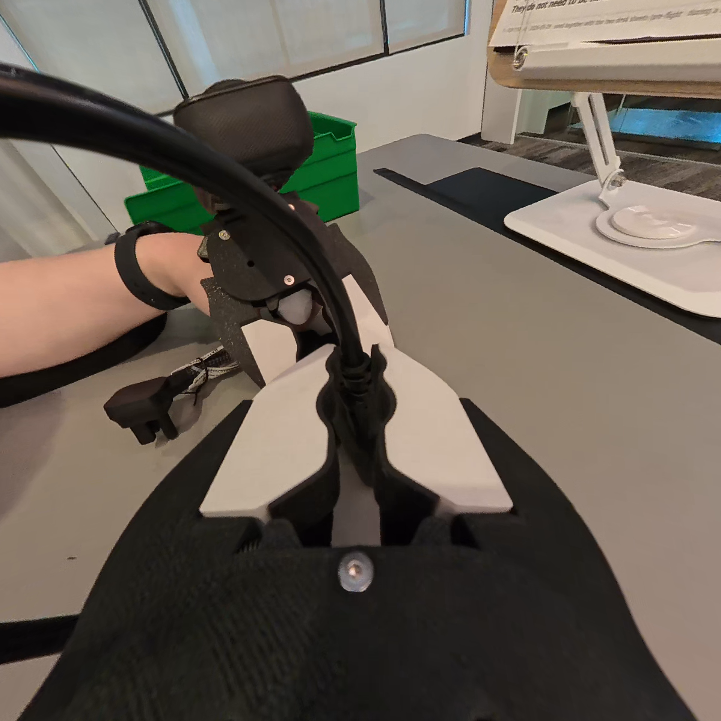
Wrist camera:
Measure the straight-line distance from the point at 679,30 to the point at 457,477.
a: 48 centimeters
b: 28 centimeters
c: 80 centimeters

b: 28 centimeters

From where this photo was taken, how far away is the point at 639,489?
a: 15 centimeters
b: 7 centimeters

a: 15 centimeters

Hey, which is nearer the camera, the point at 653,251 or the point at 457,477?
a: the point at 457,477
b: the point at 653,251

a: the point at 457,477

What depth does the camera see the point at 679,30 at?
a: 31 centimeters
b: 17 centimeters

b: 17 centimeters

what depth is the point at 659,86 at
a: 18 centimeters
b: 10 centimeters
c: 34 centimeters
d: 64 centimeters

a: 18 centimeters

